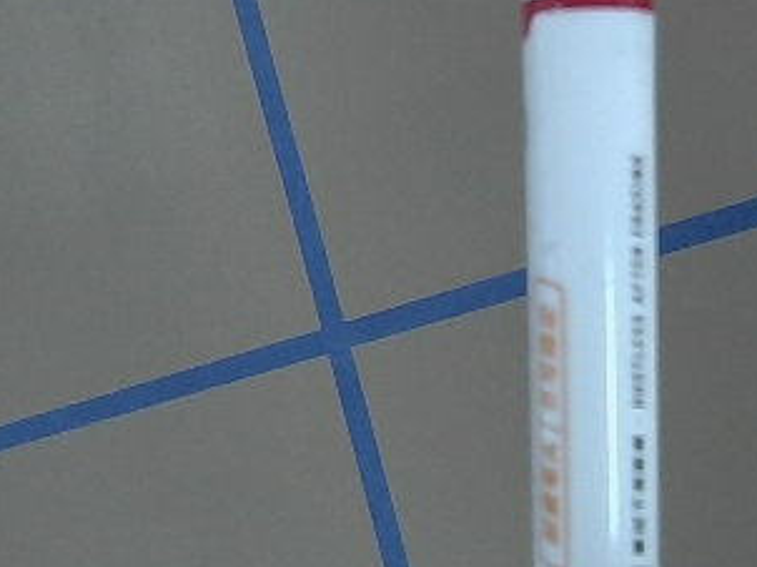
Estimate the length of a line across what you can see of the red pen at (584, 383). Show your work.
Actual size: about 1.4 cm
Edges: (530, 384), (658, 383)
Size in pixels = sqrt((658 - 530)^2 + (384 - 383)^2) = 128 px
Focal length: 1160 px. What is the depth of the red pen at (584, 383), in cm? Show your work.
Depth = focal length * actual size / size in pixels = 1160 * 1.4 / 128 = 12.7 cm
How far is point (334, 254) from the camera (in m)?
0.459
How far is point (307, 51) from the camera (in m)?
0.462
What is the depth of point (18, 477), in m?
0.502
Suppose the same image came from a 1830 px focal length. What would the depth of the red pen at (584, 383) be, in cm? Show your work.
Depth = focal length * actual size / size in pixels = 1830 * 1.4 / 128 = 20.0 cm
